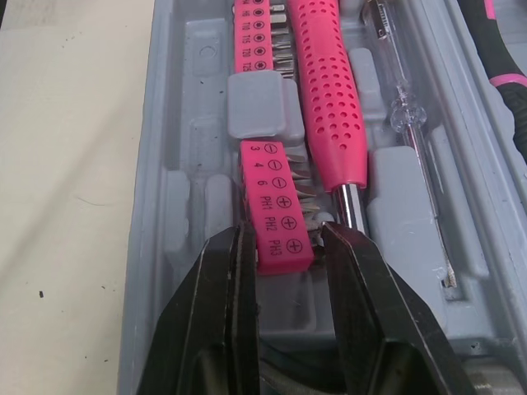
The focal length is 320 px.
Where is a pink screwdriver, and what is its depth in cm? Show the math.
Pixel: (333, 119)
Opposite edges: (305, 119), (361, 110)
Span in the image = sqrt((361 - 305)^2 + (119 - 110)^2) = 57 px
Physical span: about 2.1 cm
Distance = focal length * physical span / span in the image = 320 * 2.1 / 57 = 11.8 cm
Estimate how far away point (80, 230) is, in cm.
12.6
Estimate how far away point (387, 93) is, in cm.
12.9
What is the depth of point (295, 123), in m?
0.121
